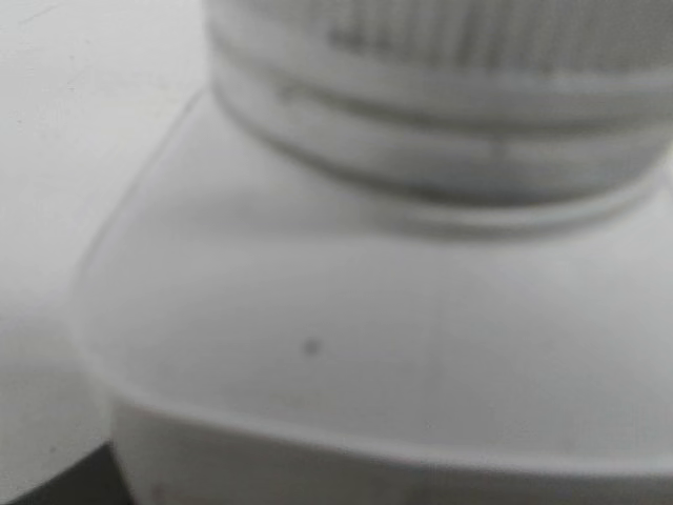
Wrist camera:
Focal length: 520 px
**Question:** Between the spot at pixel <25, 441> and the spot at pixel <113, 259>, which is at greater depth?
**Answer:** spot at pixel <113, 259>

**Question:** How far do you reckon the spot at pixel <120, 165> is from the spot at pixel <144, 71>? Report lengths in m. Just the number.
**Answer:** 0.074

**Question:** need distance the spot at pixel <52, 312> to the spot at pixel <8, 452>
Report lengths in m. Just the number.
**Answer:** 0.039

